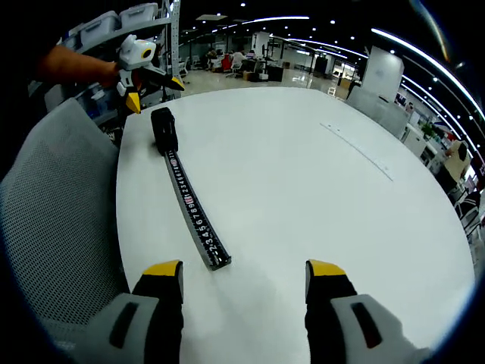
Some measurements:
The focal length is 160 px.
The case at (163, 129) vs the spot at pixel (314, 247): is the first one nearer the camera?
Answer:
no
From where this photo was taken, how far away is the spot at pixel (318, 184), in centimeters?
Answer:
26.8cm
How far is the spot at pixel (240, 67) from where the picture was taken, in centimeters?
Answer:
392.7cm
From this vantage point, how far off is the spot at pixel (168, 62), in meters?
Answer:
1.052m
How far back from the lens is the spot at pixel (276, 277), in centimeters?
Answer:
16.3cm
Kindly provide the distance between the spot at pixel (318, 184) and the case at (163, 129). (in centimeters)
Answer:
31.1cm
